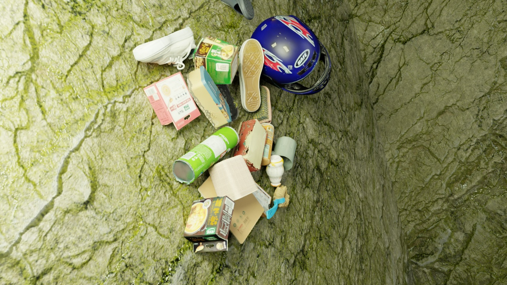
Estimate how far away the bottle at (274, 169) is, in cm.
128.4
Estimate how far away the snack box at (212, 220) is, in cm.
91.2
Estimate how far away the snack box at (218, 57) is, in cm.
104.2
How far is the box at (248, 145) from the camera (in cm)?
117.7
